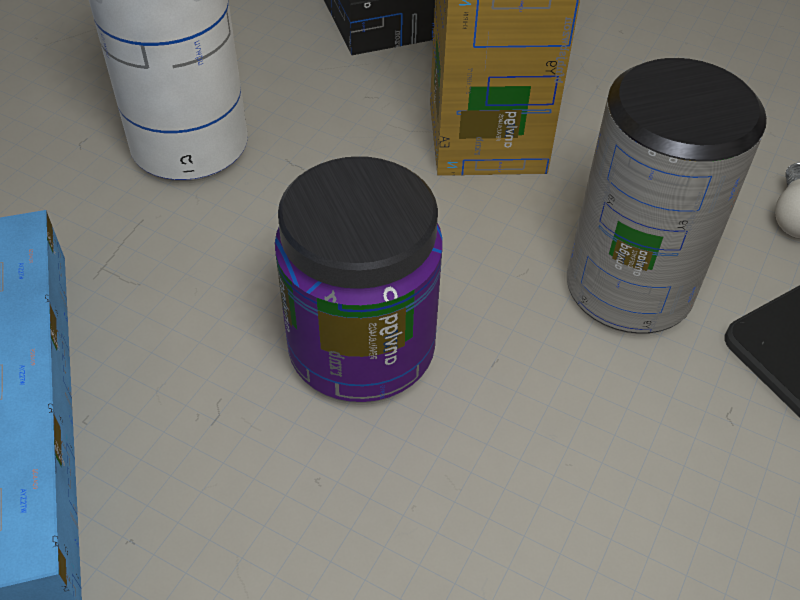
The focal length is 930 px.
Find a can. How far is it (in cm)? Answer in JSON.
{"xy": [661, 191], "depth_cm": 38.7}
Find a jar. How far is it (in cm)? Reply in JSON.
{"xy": [359, 276], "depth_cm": 36.5}
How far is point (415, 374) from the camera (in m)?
0.43
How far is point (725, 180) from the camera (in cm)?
38.4
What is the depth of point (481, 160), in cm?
52.6
